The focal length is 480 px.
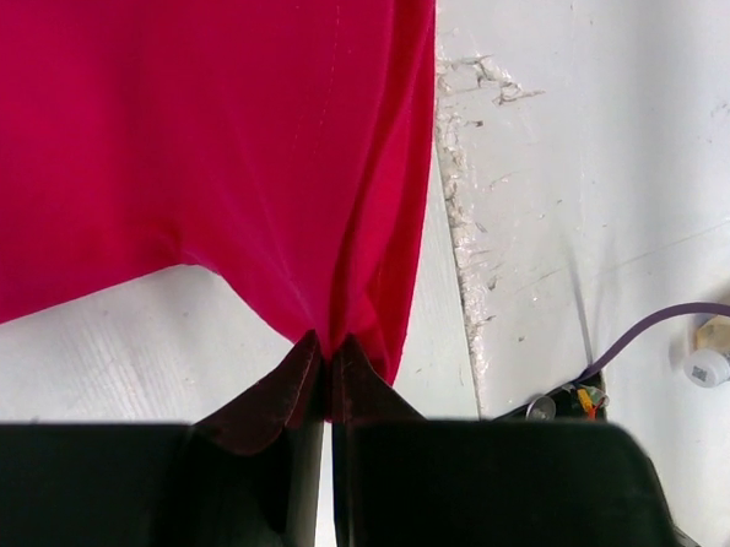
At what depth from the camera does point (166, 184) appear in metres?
0.233

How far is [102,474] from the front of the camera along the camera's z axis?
31 millimetres

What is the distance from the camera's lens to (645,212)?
394 mm

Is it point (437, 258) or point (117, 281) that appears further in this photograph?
point (437, 258)

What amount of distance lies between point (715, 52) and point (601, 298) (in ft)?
0.717

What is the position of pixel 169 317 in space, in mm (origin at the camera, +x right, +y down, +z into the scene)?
(-104, 23, 251)

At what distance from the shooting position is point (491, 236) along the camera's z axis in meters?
0.332

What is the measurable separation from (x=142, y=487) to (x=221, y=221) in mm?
204

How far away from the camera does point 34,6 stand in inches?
7.95

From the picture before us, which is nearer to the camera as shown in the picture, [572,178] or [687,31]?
[572,178]

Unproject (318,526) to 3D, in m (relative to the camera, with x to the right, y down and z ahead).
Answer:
(-0.006, 0.033, 0.060)

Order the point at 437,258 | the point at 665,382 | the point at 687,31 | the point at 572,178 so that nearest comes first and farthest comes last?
the point at 437,258
the point at 572,178
the point at 687,31
the point at 665,382

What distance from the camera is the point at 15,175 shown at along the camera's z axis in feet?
0.688

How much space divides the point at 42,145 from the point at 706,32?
1.540 feet

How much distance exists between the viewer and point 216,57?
8.20 inches

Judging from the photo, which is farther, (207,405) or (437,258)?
(437,258)

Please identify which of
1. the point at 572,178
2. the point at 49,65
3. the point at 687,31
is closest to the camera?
the point at 49,65

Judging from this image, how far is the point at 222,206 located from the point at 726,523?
63.1 cm

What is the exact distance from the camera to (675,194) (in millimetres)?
405

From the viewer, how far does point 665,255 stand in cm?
41.3

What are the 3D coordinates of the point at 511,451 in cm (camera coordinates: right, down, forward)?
(1.0, 1.2, 3.3)

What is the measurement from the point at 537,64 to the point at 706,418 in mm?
392

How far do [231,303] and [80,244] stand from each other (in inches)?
3.13
